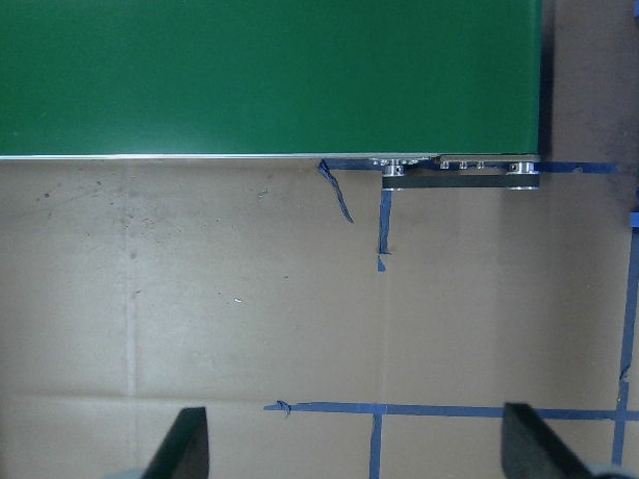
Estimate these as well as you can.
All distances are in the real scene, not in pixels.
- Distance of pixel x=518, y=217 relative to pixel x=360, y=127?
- Looks like 18.4 centimetres.
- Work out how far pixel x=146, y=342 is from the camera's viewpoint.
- I'd say 48.0 centimetres.
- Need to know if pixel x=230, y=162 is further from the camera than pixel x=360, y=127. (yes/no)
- yes
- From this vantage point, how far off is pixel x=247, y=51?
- The camera is 38.6 centimetres from pixel x=247, y=51.
